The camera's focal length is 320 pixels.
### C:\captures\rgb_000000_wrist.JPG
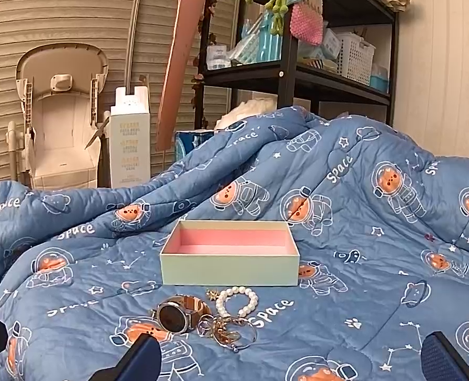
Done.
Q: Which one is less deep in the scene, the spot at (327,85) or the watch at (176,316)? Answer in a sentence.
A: When the spot at (327,85) and the watch at (176,316) are compared by distance to the camera, the closer is the watch at (176,316).
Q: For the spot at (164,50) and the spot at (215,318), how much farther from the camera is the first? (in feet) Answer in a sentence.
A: The depth of the spot at (164,50) exceeds that of the spot at (215,318) by 4.7 feet.
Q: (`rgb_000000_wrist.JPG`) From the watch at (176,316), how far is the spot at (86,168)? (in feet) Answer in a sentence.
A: distance from the watch at (176,316) to the spot at (86,168) is roughly 4.1 feet
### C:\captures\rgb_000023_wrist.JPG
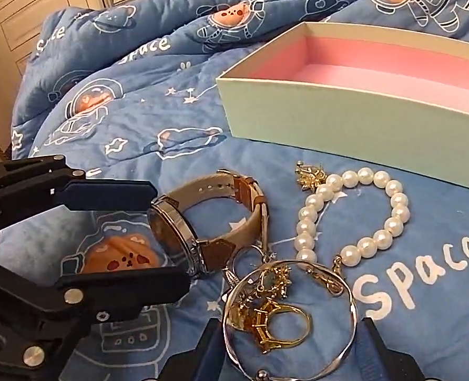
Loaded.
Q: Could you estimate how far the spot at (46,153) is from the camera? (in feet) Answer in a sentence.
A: The range from the camera to the spot at (46,153) is 0.9 feet.
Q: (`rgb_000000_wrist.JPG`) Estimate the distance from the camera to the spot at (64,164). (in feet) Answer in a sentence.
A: The distance between the camera and the spot at (64,164) comes out to 4.4 feet.
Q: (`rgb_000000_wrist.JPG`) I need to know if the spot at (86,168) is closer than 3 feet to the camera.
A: No.
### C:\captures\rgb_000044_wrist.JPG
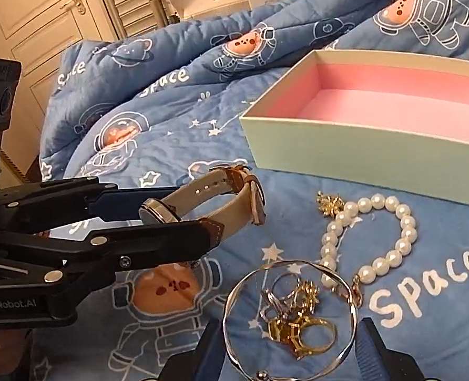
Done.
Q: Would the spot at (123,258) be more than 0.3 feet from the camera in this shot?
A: Yes.
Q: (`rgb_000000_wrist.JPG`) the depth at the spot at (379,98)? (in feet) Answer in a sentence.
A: Along the camera's viewing axis, the spot at (379,98) is 4.4 feet out.
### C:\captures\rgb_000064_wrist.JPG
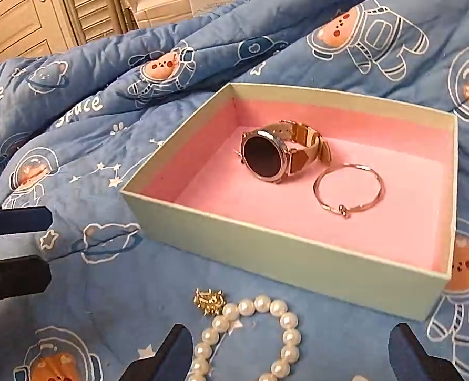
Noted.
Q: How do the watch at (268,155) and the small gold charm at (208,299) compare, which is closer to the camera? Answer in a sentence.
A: Out of the watch at (268,155) and the small gold charm at (208,299), closest to the camera is the small gold charm.
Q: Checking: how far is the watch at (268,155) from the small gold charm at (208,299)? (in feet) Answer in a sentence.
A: A straight line from the watch at (268,155) to the small gold charm at (208,299) would be 0.4 feet long.
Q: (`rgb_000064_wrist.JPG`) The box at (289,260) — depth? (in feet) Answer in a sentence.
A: The box at (289,260) has a depth from the camera of 0.5 feet.
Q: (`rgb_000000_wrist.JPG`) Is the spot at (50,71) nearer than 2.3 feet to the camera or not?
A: No.
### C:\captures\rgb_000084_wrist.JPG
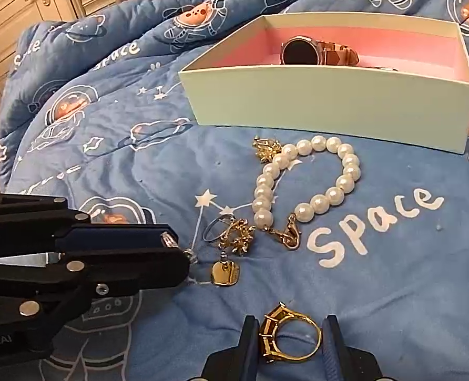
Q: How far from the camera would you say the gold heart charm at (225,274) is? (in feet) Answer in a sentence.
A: Along the camera's viewing axis, the gold heart charm at (225,274) is 0.5 feet out.
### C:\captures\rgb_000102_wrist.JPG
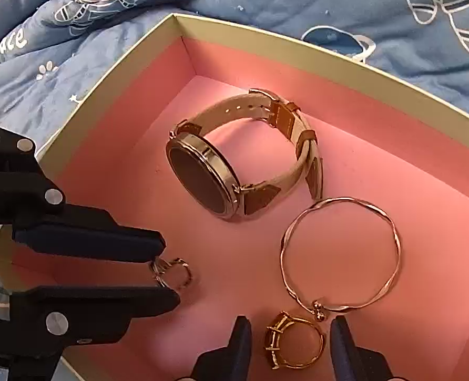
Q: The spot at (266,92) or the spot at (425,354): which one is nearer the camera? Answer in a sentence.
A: Measured from the camera, the closer of the spot at (266,92) and the spot at (425,354) is the spot at (425,354).
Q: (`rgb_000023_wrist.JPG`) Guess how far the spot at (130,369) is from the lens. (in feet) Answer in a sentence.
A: The spot at (130,369) lies at roughly 0.4 feet from the camera.
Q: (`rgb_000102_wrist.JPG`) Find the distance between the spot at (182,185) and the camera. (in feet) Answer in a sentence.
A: In camera coordinates, the spot at (182,185) has a depth of 0.5 feet.
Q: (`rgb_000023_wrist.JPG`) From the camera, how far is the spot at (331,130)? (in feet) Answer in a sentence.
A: Relative to the camera, the spot at (331,130) sits at a depth of 0.6 feet.
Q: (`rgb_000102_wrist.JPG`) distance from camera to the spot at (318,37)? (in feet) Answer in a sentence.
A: The depth at the spot at (318,37) is 0.6 feet.
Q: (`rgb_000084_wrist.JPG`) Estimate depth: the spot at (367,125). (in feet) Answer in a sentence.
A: The distance between the camera and the spot at (367,125) comes out to 0.6 feet.
